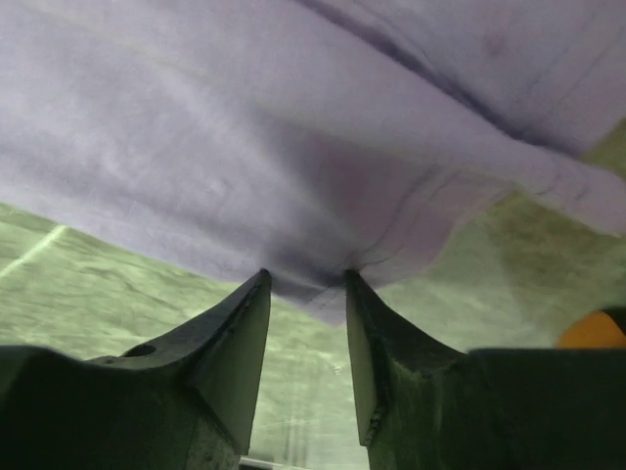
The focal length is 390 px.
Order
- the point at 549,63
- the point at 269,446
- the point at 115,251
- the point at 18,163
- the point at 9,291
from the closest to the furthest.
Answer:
1. the point at 549,63
2. the point at 18,163
3. the point at 115,251
4. the point at 9,291
5. the point at 269,446

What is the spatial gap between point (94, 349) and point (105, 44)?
0.19 metres

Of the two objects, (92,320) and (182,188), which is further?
(92,320)

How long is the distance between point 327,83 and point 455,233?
0.07 metres

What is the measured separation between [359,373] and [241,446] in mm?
36

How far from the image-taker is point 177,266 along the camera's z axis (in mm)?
152

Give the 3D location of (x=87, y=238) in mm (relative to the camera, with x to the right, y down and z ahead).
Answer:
(-87, 2, 142)

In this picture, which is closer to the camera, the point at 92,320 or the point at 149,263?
the point at 149,263

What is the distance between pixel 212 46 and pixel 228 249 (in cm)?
7.3

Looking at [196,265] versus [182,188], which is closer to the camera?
[182,188]

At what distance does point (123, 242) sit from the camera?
13.8 centimetres

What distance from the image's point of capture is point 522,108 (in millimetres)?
92

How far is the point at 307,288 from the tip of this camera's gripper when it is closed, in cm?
0.7

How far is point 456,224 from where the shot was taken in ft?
0.41

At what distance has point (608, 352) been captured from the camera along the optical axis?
0.03m

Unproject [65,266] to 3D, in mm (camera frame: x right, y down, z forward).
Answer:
(-106, 14, 157)

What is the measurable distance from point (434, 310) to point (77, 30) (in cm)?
15.5

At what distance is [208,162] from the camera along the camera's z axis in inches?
4.35

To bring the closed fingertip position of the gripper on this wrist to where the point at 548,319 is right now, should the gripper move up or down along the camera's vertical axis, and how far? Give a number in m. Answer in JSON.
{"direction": "down", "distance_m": 0.020}

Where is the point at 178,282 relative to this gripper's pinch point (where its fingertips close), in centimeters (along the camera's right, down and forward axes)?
(-5.4, 0.2, 1.2)

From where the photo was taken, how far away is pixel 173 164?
0.11m

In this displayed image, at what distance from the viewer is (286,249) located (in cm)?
13.7

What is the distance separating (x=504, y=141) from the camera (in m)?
0.10

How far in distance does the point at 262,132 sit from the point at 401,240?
0.06 meters

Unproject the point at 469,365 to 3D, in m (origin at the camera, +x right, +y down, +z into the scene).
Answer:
(0.013, 0.012, 0.034)

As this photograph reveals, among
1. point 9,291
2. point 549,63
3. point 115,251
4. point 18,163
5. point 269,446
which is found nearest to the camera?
point 549,63

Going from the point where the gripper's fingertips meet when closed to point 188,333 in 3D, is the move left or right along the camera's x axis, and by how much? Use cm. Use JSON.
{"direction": "left", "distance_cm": 2.5}
